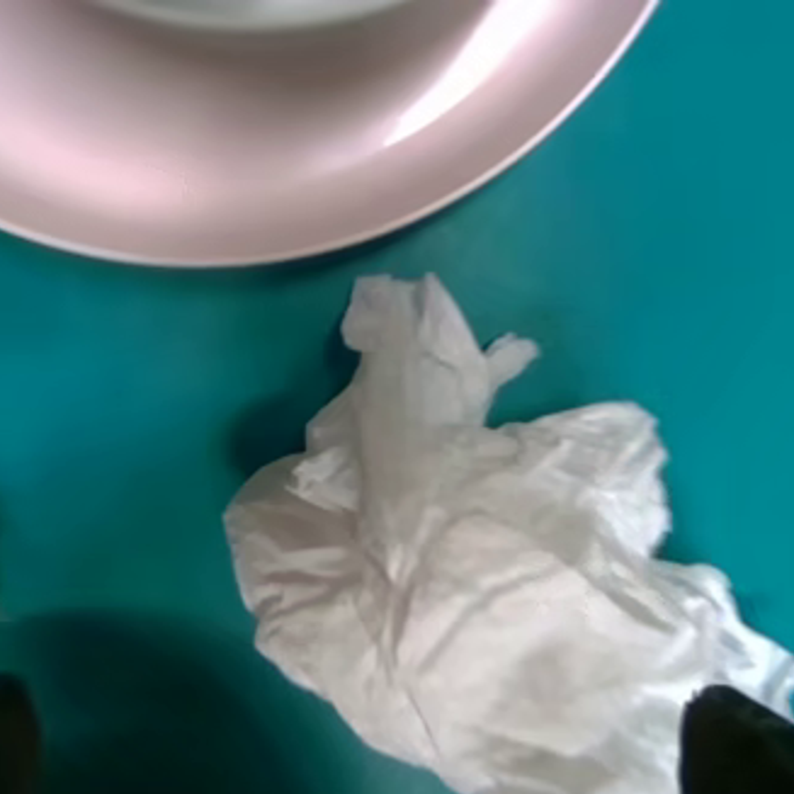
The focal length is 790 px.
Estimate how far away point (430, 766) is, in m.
0.15
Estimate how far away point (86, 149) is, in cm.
15.0
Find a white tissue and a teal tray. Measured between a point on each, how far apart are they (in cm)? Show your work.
White tissue: pixel (467, 603), depth ≈ 13.5 cm
Teal tray: pixel (763, 251), depth ≈ 16.8 cm
Gap in the image plane ≈ 9.6 cm
Depth gap = 16.8 - 13.5 = 3.3 cm
Straight-line distance = √(gap in the image plane² + depth gap²) = √(9.6² + 3.3²) = 10.2 cm
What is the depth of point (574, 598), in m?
0.14
